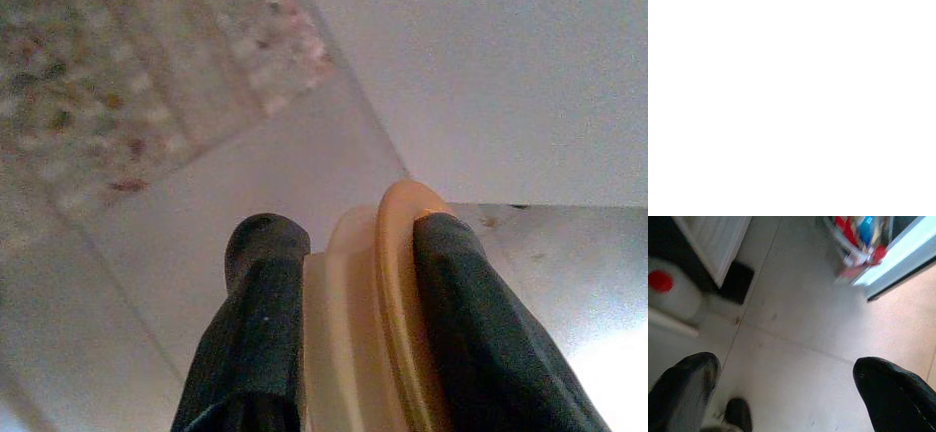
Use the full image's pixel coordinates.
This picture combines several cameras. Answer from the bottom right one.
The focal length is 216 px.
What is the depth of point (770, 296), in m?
0.669
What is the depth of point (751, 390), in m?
0.654
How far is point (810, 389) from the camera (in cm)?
64.5
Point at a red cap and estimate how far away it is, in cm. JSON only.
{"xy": [661, 281], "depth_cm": 46.1}
